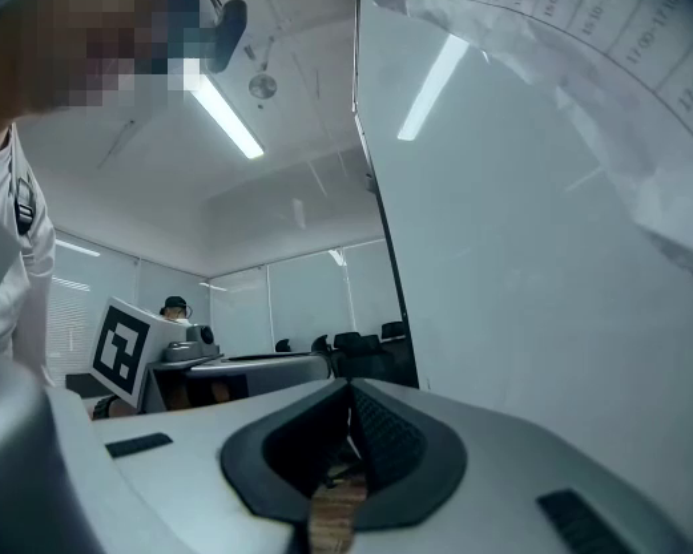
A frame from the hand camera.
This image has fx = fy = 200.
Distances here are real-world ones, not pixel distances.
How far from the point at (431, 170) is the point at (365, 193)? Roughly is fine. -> 2.80 meters
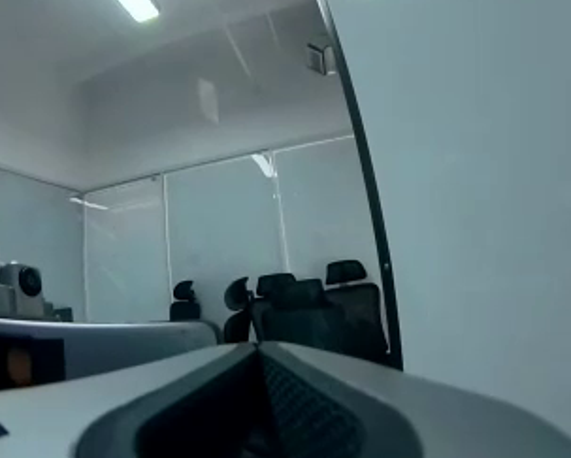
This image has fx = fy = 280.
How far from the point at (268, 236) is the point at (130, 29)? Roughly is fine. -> 2.39 meters
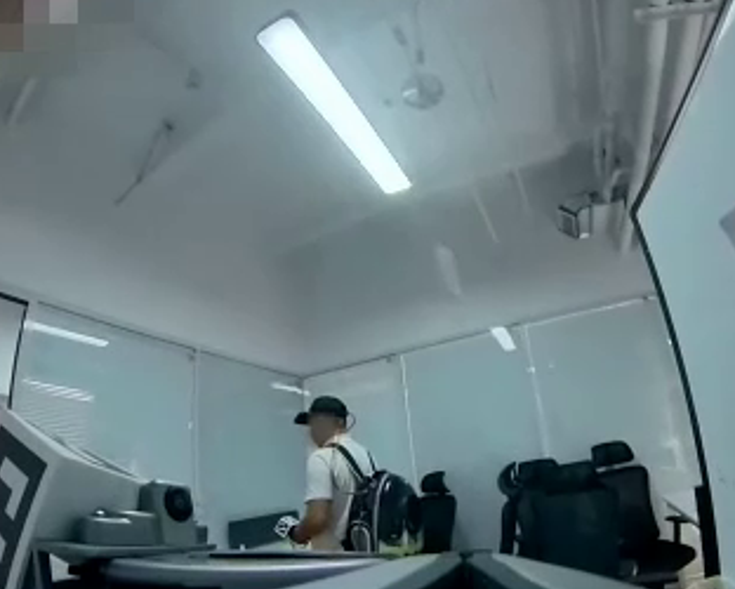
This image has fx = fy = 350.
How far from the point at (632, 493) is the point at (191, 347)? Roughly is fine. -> 3.41 meters
